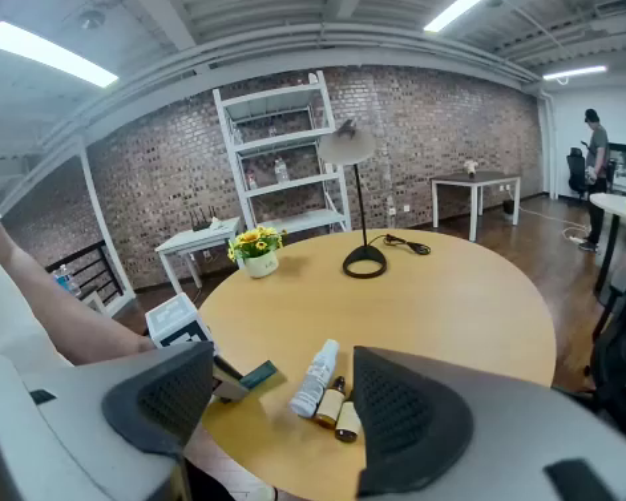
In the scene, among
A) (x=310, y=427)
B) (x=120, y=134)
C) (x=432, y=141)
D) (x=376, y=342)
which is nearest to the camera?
(x=310, y=427)

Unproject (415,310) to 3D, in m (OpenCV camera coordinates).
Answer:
(0.243, 0.139, 0.449)

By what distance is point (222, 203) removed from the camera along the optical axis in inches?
91.60

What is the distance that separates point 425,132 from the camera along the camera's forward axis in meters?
2.532

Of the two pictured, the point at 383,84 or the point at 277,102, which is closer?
the point at 277,102

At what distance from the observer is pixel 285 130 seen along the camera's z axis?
217.9 centimetres

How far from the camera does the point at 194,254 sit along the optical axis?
95.55 inches

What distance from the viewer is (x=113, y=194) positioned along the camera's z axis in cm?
192.3

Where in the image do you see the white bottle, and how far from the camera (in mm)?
(314, 380), 294 mm

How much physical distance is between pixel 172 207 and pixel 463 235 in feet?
12.828

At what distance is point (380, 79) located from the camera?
2.191 m

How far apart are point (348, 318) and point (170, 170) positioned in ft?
8.864

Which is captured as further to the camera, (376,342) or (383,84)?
(383,84)

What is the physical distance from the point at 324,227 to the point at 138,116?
2.908m

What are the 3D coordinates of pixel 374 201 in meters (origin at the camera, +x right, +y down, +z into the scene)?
(0.847, -0.668, 2.703)

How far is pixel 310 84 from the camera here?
60.27 inches

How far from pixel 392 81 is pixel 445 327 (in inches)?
125.69

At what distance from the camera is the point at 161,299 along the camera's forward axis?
2.196 metres
